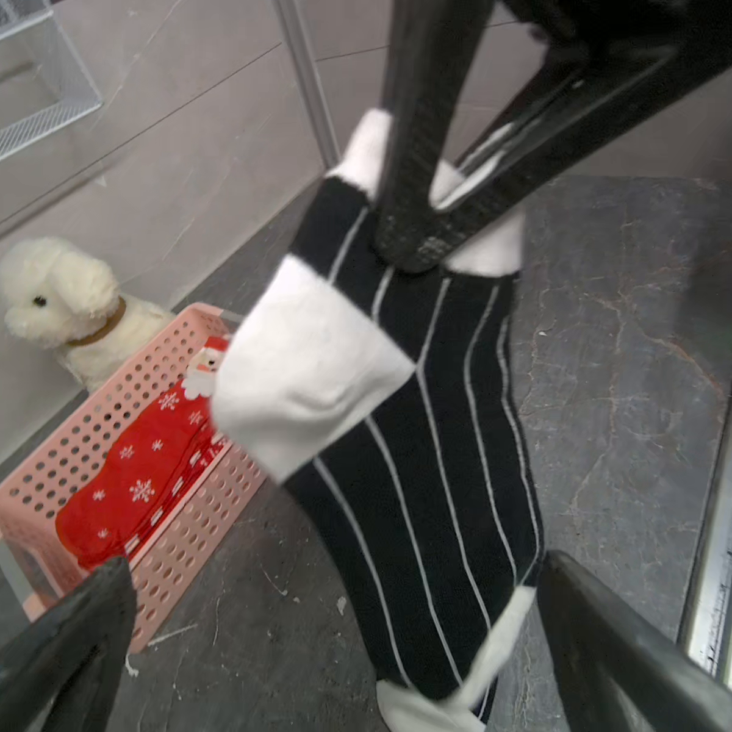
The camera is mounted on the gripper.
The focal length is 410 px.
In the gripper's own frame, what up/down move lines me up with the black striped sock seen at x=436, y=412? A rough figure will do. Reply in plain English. The up/down offset of the black striped sock seen at x=436, y=412 from the tool axis, in the tool frame, is 2 centimetres up.
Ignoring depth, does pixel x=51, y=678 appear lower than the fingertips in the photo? Yes.
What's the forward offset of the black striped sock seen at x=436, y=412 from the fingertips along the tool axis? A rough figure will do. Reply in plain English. Measured along the approach axis, the fingertips are short of the black striped sock seen at x=436, y=412 by 3 centimetres.
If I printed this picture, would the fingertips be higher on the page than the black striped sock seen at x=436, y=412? No.
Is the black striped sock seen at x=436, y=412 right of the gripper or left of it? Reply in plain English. In the photo, the black striped sock seen at x=436, y=412 is found to the right of the gripper.
